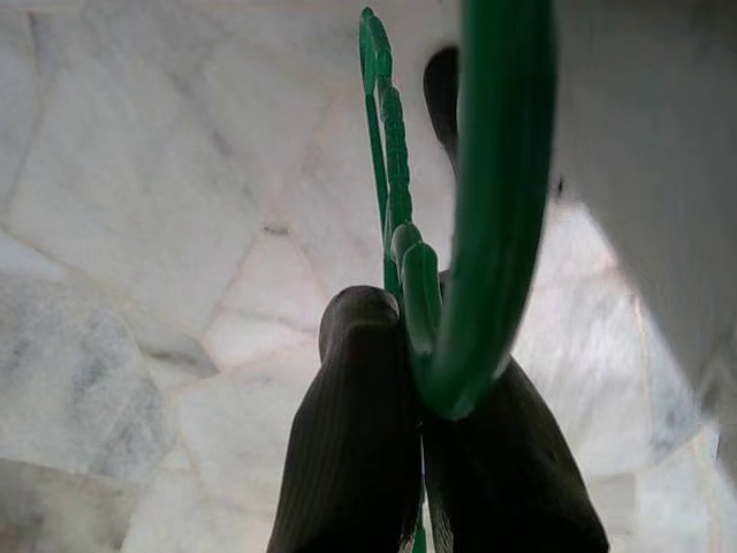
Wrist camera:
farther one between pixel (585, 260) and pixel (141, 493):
Pixel (141, 493).
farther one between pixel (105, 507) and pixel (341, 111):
Pixel (105, 507).
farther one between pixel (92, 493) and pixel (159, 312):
Pixel (92, 493).
